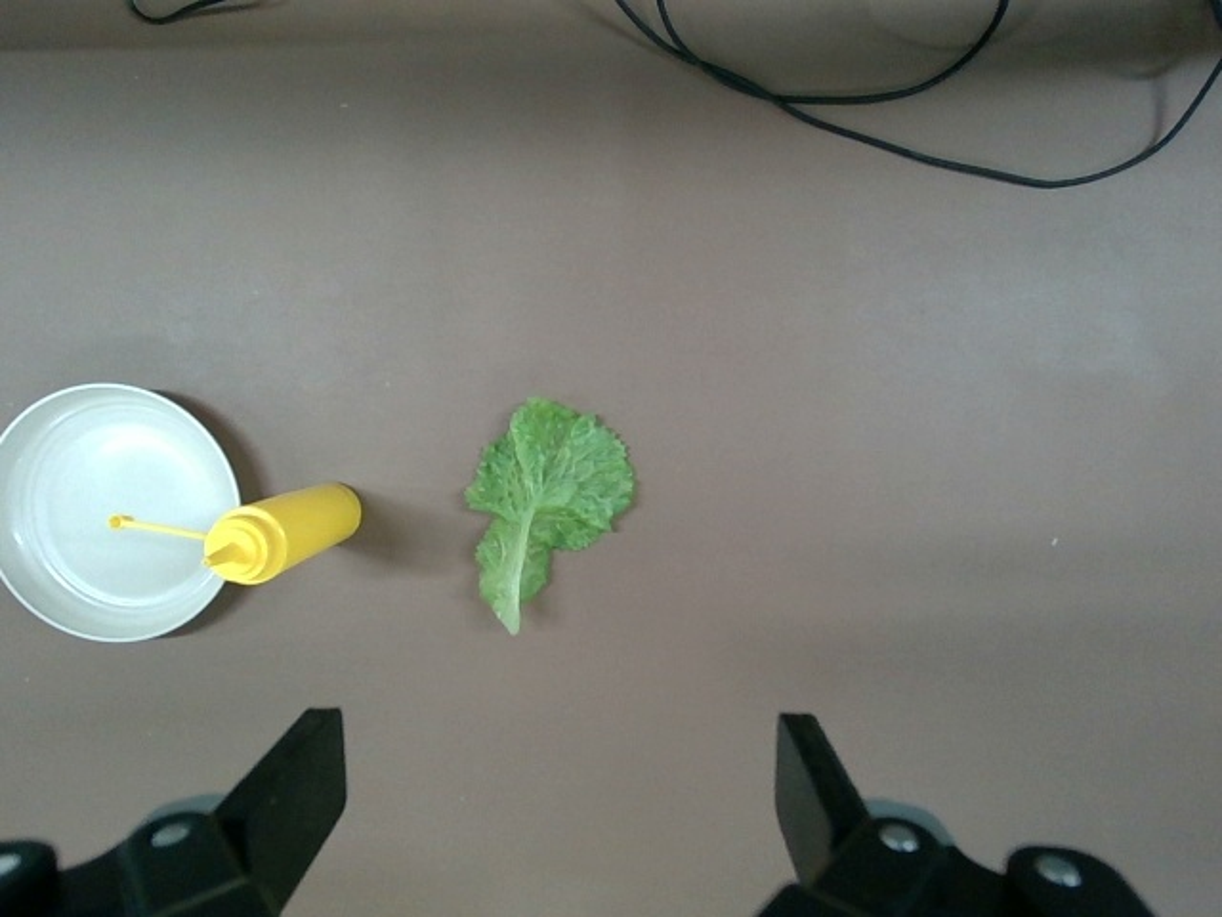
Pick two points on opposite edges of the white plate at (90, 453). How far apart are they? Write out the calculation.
Real size ~ 19.5 cm
Edges: (120, 386), (120, 640)
Size in pixels = 640 - 386 = 254 px
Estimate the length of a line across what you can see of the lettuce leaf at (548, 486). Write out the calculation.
Real size ~ 14.3 cm
Edges: (477, 564), (603, 426)
Size in pixels = sqrt((603 - 477)**2 + (564 - 426)**2) = 187 px
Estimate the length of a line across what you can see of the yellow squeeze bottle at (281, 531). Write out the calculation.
Real size ~ 4.3 cm
Edges: (271, 498), (292, 563)
Size in pixels = sqrt((292 - 271)**2 + (563 - 498)**2) = 68 px
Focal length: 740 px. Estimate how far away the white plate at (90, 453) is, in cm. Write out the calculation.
Distance = focal length * real size / size in pixels = 740 * 19.5 / 254 = 56.8 cm
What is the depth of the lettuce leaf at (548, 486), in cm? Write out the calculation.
Distance = focal length * real size / size in pixels = 740 * 14.3 / 187 = 56.6 cm
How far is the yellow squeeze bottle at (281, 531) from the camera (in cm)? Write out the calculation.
Distance = focal length * real size / size in pixels = 740 * 4.3 / 68 = 46.8 cm
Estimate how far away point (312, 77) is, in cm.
55.8
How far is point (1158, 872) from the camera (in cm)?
59.0
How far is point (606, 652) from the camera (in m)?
0.585
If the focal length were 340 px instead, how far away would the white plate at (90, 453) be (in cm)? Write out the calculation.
Distance = focal length * real size / size in pixels = 340 * 19.5 / 254 = 26.1 cm
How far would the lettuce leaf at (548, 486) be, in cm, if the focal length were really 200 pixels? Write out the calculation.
Distance = focal length * real size / size in pixels = 200 * 14.3 / 187 = 15.3 cm
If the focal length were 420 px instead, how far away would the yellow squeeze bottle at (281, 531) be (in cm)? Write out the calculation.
Distance = focal length * real size / size in pixels = 420 * 4.3 / 68 = 26.6 cm
